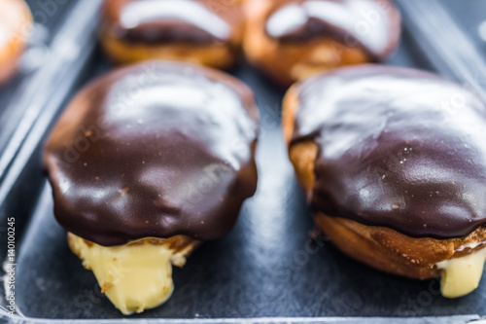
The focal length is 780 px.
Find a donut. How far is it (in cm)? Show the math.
Pixel: (151, 172)
Edge pixels: (102, 291), (201, 67)
Size in the image = √((201 − 102)² + (291 − 67)²) = 245 px
Physical size ≈ 9.6 cm
Distance = focal length × physical size / size in the image = 780 × 9.6 / 245 = 30.6 cm
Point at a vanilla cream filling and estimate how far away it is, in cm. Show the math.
Pixel: (130, 272)
Edge pixels: (71, 245), (173, 286)
Size in the image = √((173 − 71)² + (286 − 245)²) = 110 px
Physical size ≈ 4.3 cm
Distance = focal length × physical size / size in the image = 780 × 4.3 / 110 = 30.5 cm
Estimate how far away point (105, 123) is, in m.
0.32
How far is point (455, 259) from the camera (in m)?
0.30
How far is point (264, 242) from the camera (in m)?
0.34
